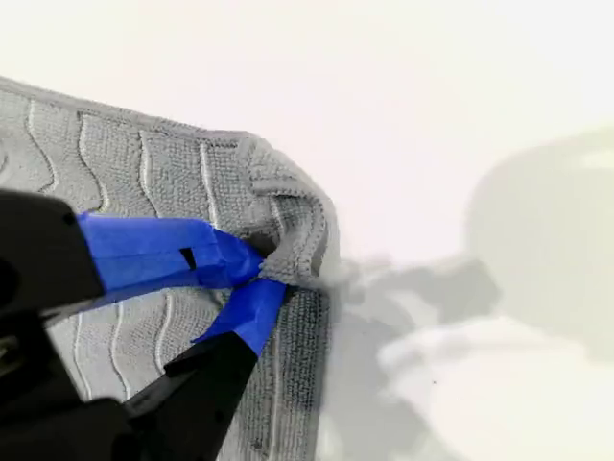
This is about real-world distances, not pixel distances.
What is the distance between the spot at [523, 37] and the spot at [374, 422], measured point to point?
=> approx. 131 millimeters
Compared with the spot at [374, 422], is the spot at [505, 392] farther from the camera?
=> nope
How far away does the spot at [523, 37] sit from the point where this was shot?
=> approx. 97 millimeters
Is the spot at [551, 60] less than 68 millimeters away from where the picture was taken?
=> nope
